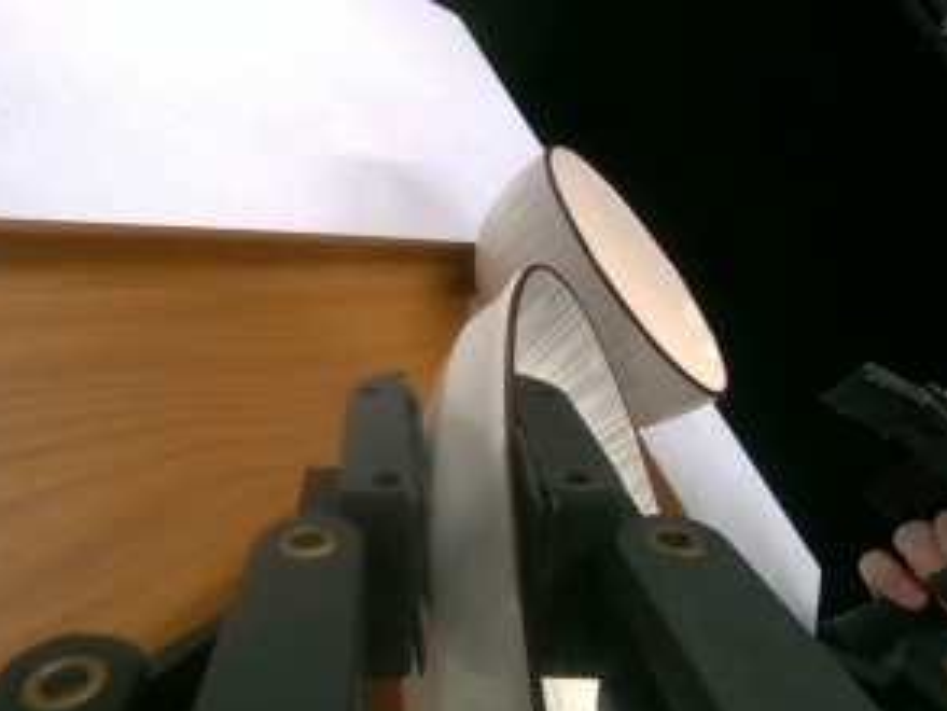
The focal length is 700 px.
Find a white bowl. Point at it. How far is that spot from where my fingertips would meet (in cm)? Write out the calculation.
Where the fingertips would meet: at (449, 428), depth ≈ 11.2 cm
White bowl: at (563, 224), depth ≈ 22.1 cm
Forward = object depth - fingertip depth = 22.1 - 11.2 = 10.9 cm
Right of the fingertips ≈ 4.7 cm
Down from the fingertips ≈ -5.8 cm
Distance = √(forward² + right² + down²) = √(10.9² + 4.7² + (-5.8)²) = 13.2 cm
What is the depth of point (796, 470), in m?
1.234
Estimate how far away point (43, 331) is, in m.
0.137
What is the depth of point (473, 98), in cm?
46.6
